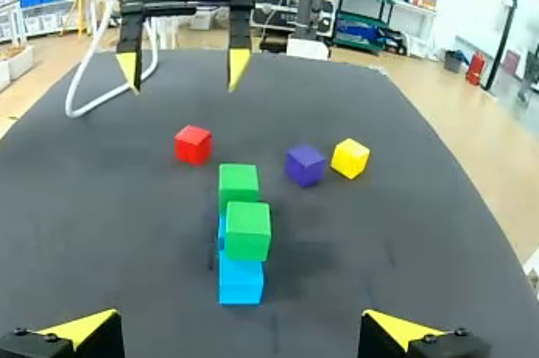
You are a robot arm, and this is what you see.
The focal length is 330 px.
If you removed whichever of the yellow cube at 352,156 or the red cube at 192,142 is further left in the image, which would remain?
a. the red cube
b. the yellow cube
b

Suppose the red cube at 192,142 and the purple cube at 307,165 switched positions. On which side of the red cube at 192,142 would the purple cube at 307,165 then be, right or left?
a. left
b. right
a

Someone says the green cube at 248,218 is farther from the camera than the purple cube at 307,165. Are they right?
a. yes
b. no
b

